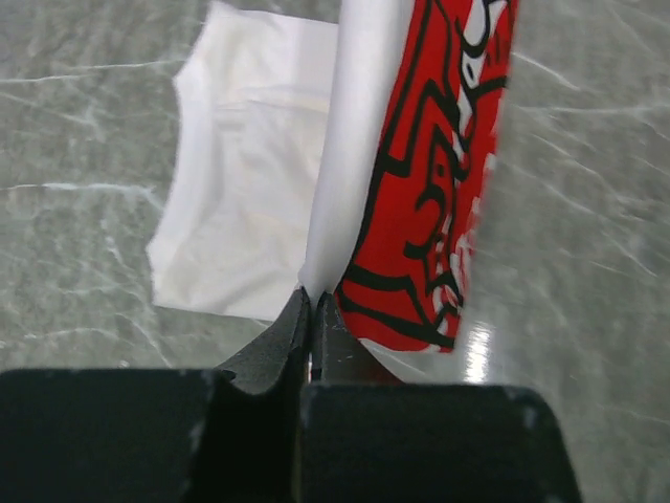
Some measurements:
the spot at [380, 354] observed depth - 0.317 m
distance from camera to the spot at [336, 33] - 0.336 m
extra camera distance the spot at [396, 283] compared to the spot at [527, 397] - 0.164 m
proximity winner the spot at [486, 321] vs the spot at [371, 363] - The spot at [371, 363]
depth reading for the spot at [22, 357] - 0.344 m
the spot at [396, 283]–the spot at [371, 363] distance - 0.114 m
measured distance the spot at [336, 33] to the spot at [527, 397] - 0.360 m
